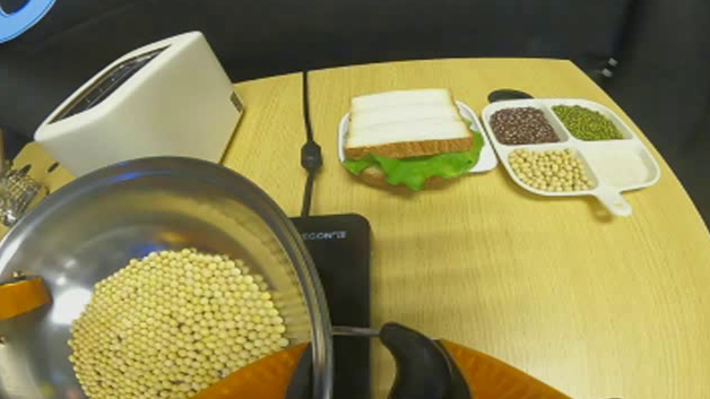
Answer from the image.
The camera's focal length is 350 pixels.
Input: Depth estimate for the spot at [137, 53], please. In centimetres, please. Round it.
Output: approx. 28 centimetres
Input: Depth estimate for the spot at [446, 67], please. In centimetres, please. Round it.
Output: approx. 40 centimetres
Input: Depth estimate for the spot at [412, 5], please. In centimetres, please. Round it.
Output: approx. 44 centimetres
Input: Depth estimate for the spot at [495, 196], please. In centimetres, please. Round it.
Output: approx. 25 centimetres
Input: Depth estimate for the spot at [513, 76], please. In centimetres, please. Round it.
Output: approx. 38 centimetres
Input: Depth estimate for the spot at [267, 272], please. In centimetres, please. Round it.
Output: approx. 18 centimetres
